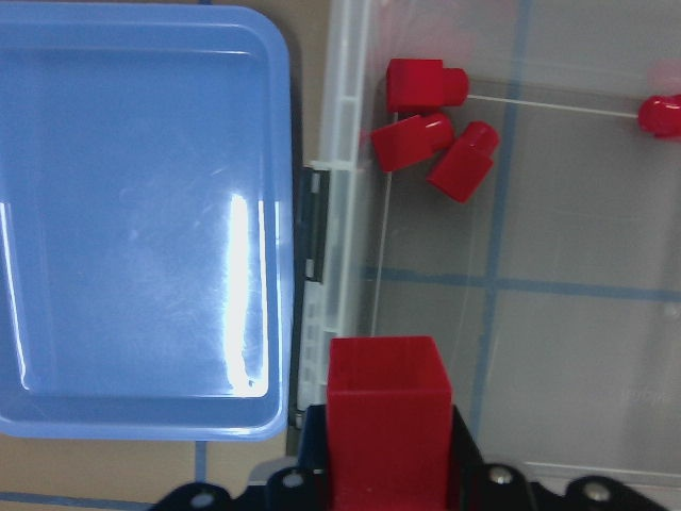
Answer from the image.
[request] Is the dark latch located at x=316, y=224 nearer to the camera than the surface at x=527, y=76, or the other way round?
[reply] dark latch located at x=316, y=224
[request] What's the distance to the surface at x=111, y=19 from the camera position (mm)?
[reply] 339
[request] Which of these is closer to the viewer: the surface at x=314, y=195 or the surface at x=596, y=458?
[reply] surface at x=314, y=195
[request] Tell which is farther away: the surface at x=451, y=459 or the surface at x=227, y=384.
[reply] surface at x=227, y=384
